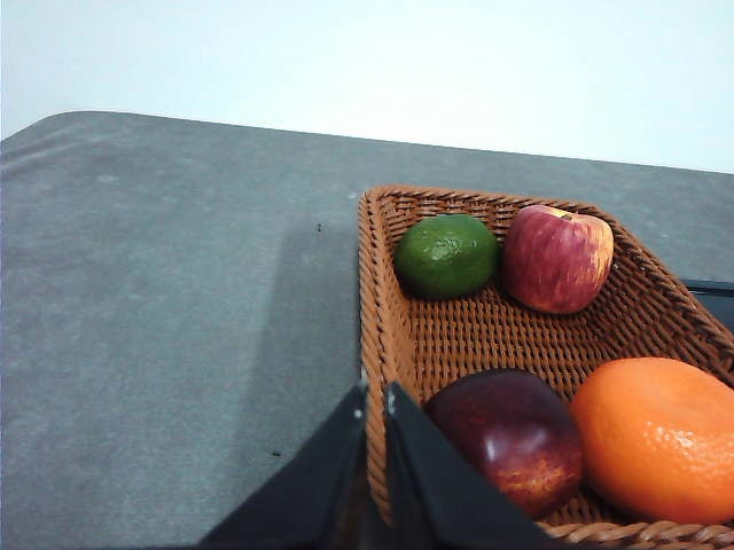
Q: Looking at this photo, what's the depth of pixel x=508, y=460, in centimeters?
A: 19.0 centimeters
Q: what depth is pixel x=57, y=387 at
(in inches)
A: 10.9 inches
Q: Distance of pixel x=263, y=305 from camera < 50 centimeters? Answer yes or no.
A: Yes
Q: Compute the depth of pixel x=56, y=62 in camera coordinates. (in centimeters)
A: 65.6 centimeters
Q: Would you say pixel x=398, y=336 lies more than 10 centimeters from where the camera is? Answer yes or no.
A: Yes
